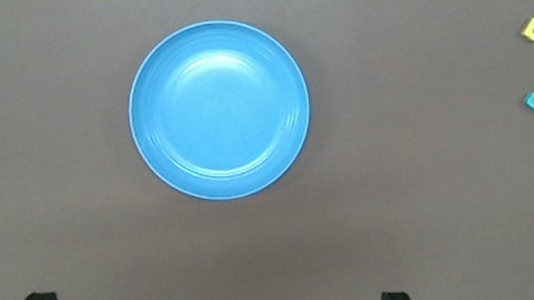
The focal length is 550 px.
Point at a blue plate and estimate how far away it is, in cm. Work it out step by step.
Pixel: (217, 104)
Edges: (130, 110), (309, 110)
Span in pixels = 309 - 130 = 179 px
True span ~ 19.8 cm
Depth = focal length * true span / span in pixels = 550 * 19.8 / 179 = 60.8 cm
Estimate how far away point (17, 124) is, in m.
0.62
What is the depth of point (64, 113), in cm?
61.9
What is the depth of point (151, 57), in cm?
59.6
